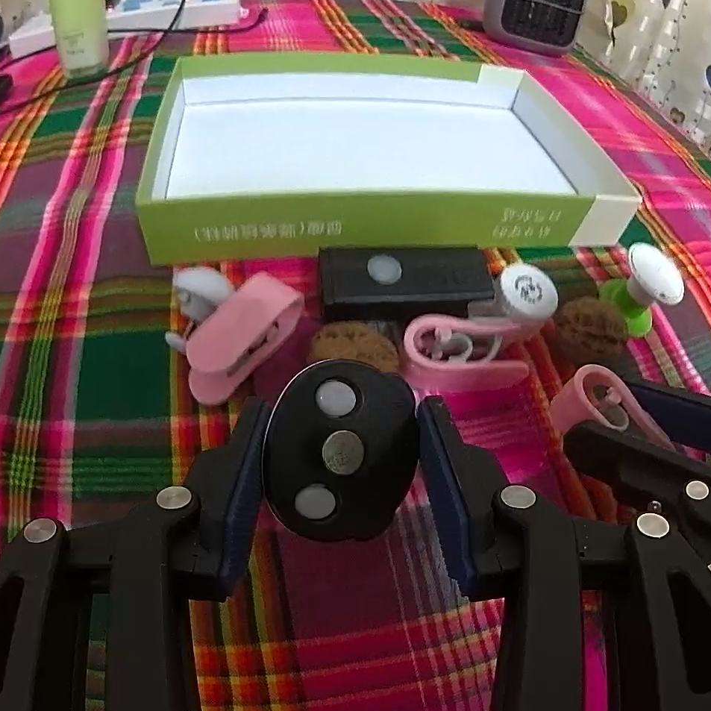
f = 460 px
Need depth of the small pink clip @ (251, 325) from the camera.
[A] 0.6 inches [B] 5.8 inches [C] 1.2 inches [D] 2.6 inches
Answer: B
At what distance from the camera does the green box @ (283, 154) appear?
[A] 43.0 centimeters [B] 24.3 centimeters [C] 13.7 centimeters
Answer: B
